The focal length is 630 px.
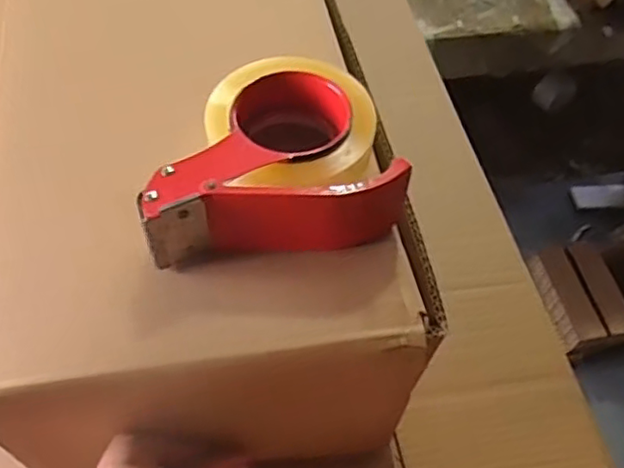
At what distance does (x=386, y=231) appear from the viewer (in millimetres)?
429

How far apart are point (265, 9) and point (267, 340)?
317mm

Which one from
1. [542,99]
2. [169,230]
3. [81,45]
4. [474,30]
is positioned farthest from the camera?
[542,99]

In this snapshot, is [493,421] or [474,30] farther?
[474,30]

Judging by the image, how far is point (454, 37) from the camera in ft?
3.13

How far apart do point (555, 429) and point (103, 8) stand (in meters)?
0.54

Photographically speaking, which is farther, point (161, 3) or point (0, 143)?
point (161, 3)

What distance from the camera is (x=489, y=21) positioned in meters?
0.95

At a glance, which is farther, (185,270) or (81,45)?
(81,45)

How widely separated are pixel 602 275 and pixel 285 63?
3.574 ft

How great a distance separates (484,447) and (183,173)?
1.148ft

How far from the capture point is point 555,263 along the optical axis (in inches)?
52.18

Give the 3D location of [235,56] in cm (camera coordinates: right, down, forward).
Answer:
(-6.5, -15.1, 53.6)

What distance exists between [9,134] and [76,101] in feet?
0.19

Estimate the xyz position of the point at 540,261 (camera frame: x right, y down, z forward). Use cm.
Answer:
(46.9, 5.8, 132.8)

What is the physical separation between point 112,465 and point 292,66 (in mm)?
283

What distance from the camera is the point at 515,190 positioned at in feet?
4.59

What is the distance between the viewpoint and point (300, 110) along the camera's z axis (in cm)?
44.9

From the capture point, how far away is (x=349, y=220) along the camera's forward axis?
16.18 inches

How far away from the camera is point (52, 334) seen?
1.213 feet

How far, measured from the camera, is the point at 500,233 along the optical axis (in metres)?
0.68

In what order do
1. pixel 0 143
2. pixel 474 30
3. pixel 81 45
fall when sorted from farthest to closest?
pixel 474 30
pixel 81 45
pixel 0 143

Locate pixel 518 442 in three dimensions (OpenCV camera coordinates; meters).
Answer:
(0.175, 0.177, 0.547)
